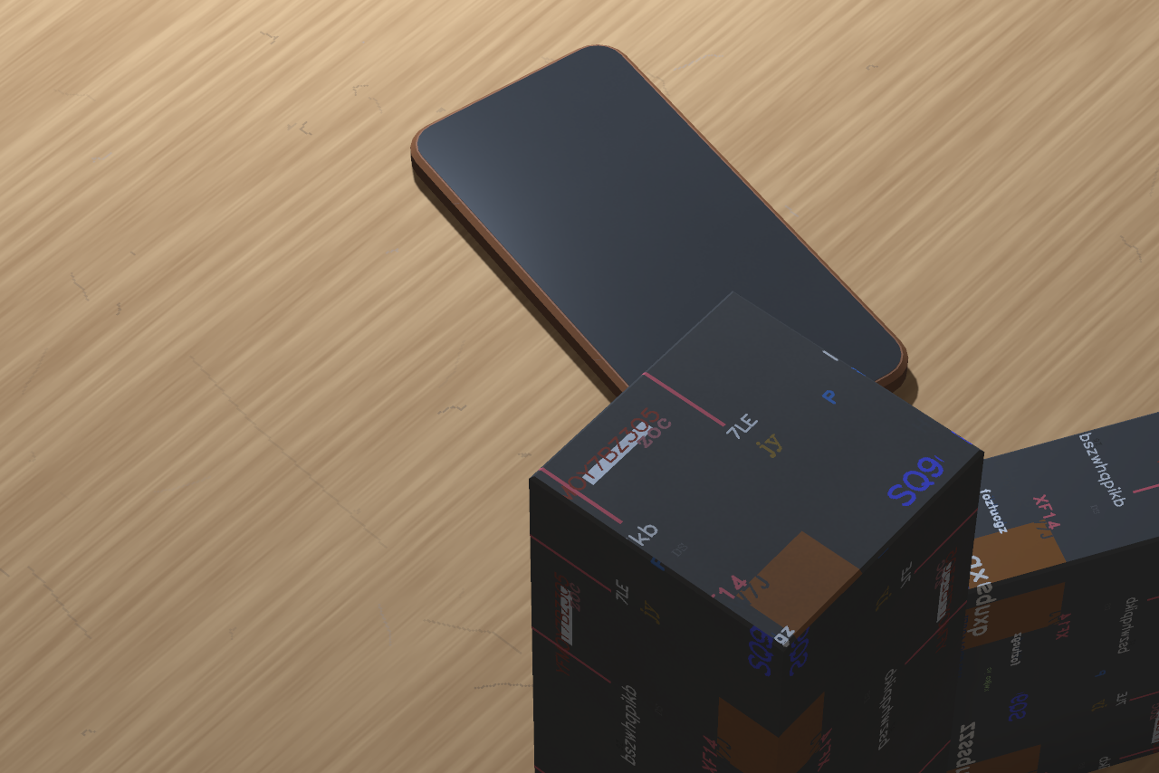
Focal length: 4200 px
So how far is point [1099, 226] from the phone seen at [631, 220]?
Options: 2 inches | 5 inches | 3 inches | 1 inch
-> 5 inches
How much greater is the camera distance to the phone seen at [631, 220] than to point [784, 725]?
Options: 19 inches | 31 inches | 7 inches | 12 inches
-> 12 inches
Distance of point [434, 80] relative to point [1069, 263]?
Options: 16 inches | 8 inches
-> 8 inches
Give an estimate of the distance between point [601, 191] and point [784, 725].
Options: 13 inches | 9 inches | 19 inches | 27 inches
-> 13 inches
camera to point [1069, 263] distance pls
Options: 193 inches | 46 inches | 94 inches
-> 46 inches
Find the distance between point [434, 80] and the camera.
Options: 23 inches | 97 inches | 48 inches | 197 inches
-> 48 inches
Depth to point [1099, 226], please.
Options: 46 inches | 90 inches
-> 46 inches
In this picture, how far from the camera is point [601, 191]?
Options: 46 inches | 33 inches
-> 46 inches
